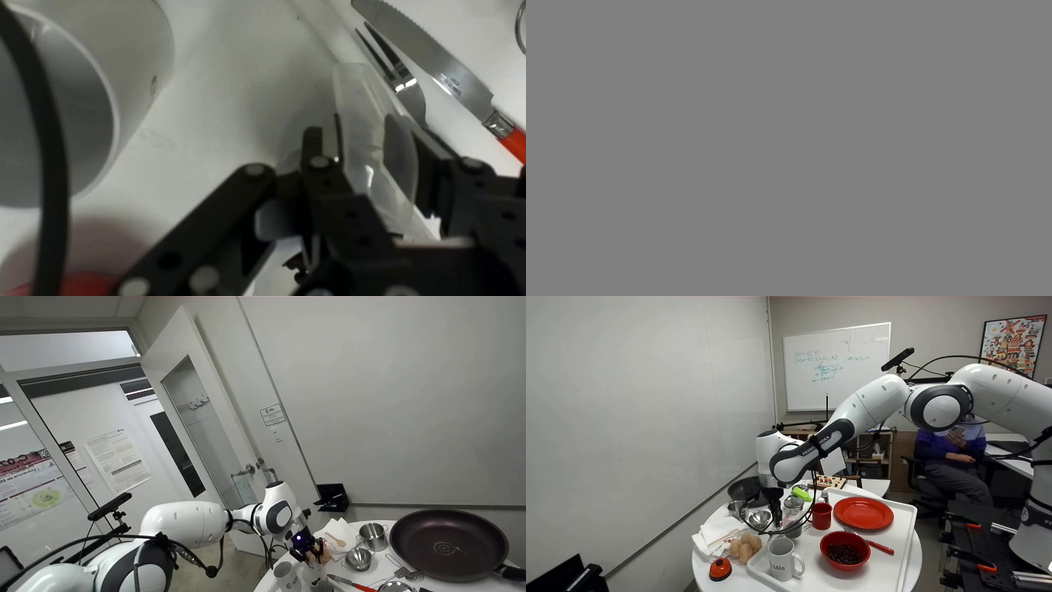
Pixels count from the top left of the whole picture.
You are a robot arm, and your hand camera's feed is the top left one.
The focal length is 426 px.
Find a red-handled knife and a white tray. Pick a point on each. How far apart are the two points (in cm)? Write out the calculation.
Red-handled knife: pixel (456, 82), depth: about 24.9 cm
White tray: pixel (215, 60), depth: about 24.4 cm
Offset across the image: about 14.1 cm
Depth offset = 24.9 - 24.4 = 0.5 cm
Straight-line distance = sqrt(offset across the image^2 + depth offset^2) = sqrt(14.1^2 + 0.5^2) = 14.1 cm
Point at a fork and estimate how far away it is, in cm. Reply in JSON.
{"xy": [410, 96], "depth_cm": 24.9}
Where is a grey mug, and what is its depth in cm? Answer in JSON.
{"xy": [113, 42], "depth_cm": 16.2}
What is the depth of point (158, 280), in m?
0.083
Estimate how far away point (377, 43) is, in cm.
23.9
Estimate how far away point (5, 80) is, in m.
0.208
